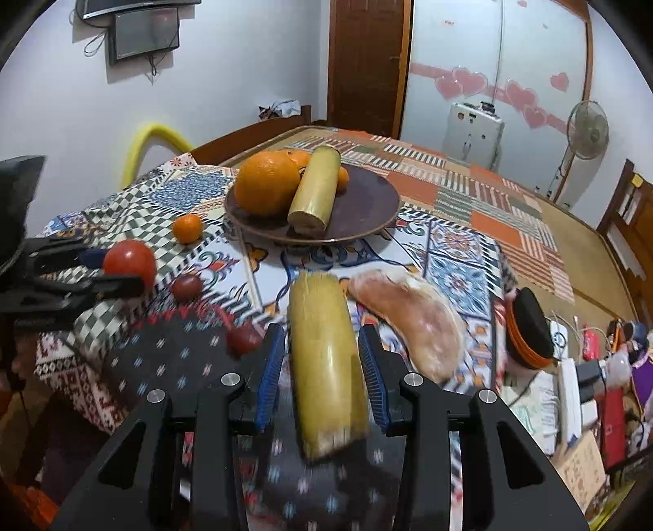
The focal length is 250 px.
Q: does the pale pomelo wedge at (412, 319) sit further than 0.1m away from the lens
(yes/no)
A: yes
Q: Estimate how far from the lens point (266, 220) is.
A: The distance between the camera and point (266, 220) comes out to 0.25m.
Q: Estimate the camera's range to point (314, 101).
A: Point (314, 101) appears at a camera distance of 2.36m.
